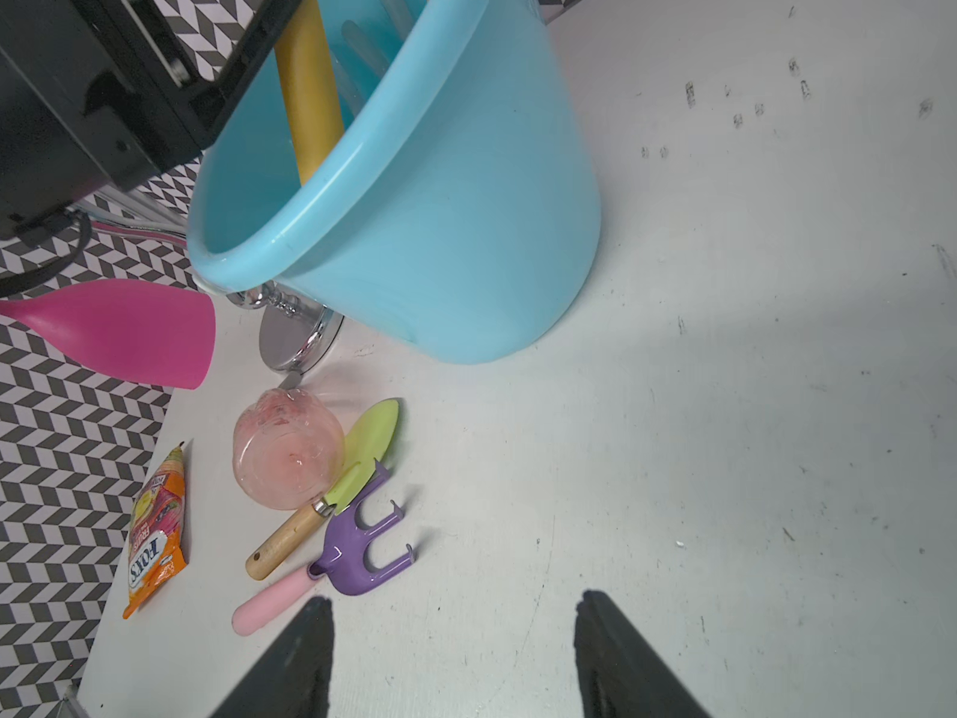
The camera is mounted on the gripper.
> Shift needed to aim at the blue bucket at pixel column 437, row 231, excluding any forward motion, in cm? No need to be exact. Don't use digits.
Left: zero centimetres / up: six centimetres.
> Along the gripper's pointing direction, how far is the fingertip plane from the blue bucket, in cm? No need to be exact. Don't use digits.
Eleven centimetres.
